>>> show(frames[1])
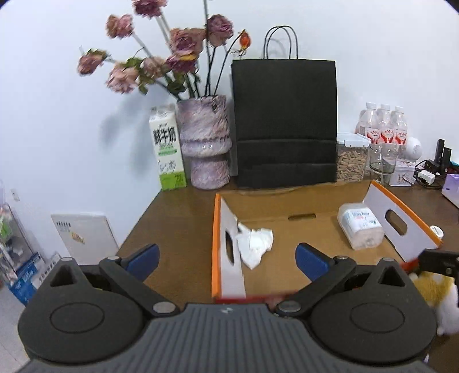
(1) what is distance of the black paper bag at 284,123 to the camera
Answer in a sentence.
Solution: The depth of the black paper bag at 284,123 is 48.0 cm.
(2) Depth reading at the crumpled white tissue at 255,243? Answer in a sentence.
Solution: The photo places the crumpled white tissue at 255,243 at a depth of 32.7 cm.
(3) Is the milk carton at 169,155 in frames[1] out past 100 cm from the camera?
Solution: no
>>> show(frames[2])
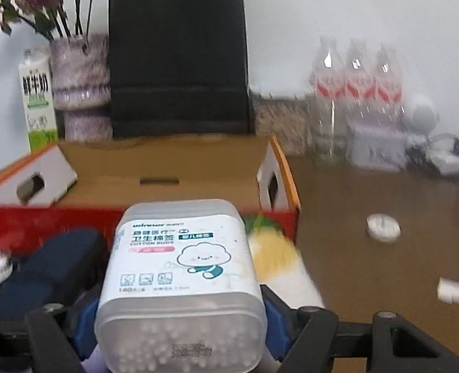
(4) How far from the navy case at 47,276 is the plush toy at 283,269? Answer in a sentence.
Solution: The real-world distance between the plush toy at 283,269 and the navy case at 47,276 is approximately 16.5 cm.
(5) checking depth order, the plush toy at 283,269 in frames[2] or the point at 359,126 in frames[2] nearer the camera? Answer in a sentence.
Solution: Between the plush toy at 283,269 in frames[2] and the point at 359,126 in frames[2], the lens is nearest to the plush toy at 283,269 in frames[2].
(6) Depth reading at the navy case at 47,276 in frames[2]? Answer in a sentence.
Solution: Along the camera's viewing axis, the navy case at 47,276 in frames[2] is 21.9 cm out.
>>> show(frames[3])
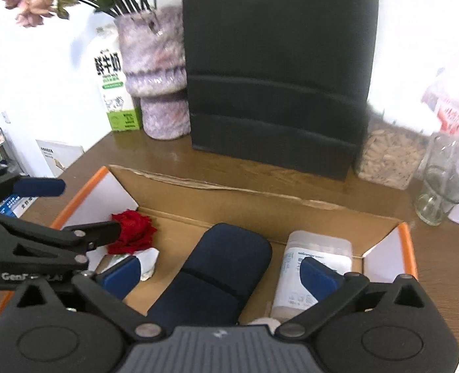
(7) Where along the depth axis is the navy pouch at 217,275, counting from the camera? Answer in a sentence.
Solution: In camera coordinates, the navy pouch at 217,275 has a depth of 20.4 cm.
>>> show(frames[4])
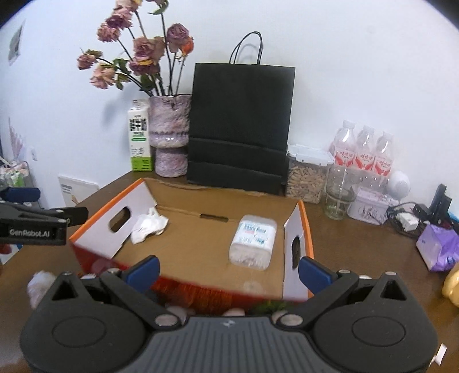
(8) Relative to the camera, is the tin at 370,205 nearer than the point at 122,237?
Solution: no
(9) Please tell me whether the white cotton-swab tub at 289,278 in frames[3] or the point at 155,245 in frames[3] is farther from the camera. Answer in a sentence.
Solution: Of the two, the white cotton-swab tub at 289,278 in frames[3] and the point at 155,245 in frames[3], the farther is the point at 155,245 in frames[3].
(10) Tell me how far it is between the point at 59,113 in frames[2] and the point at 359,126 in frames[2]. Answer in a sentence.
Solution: The estimated distance from the point at 359,126 in frames[2] to the point at 59,113 in frames[2] is 60.4 cm.
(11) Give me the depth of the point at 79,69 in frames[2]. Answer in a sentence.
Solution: Seen from the camera, the point at 79,69 in frames[2] lies at a depth of 60.5 cm.
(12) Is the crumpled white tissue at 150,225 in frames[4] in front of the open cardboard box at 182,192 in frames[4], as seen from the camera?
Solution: yes
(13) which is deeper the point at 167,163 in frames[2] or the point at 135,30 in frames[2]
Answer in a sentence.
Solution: Of the point at 167,163 in frames[2] and the point at 135,30 in frames[2], the one sitting further away is the point at 135,30 in frames[2].
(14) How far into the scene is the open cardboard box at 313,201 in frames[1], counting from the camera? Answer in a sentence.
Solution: As far as I can tell, the open cardboard box at 313,201 in frames[1] is 39.6 cm from the camera.
